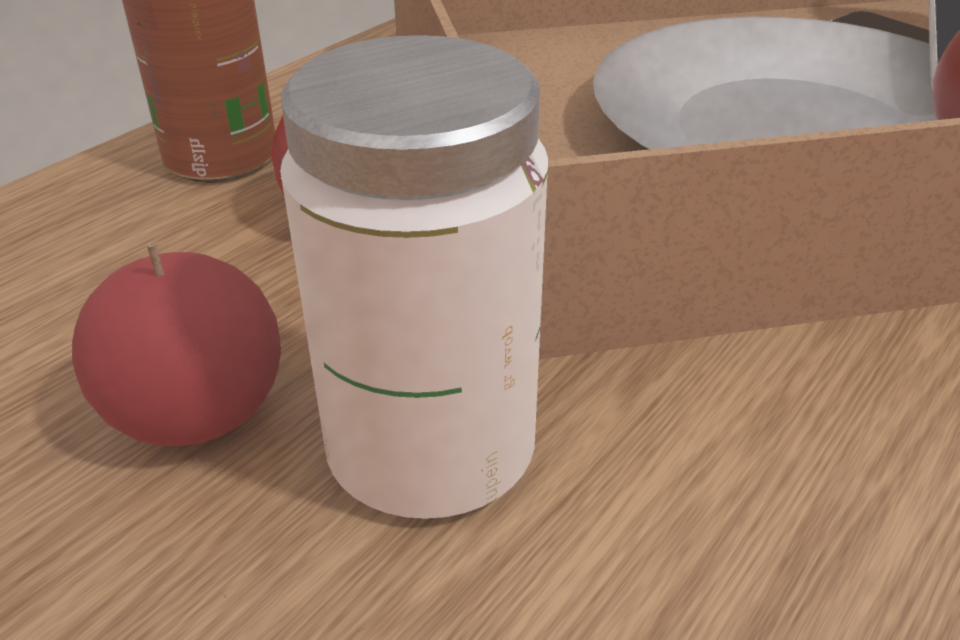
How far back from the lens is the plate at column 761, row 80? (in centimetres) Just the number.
47.8
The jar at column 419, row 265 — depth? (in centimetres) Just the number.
19.7
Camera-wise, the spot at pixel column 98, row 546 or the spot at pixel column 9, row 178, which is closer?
spot at pixel column 98, row 546
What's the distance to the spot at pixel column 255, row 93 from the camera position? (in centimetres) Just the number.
39.4
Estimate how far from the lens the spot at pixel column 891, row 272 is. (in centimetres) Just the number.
32.0
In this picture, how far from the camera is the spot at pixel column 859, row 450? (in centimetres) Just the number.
27.7
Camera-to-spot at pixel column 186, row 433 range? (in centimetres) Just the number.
25.8
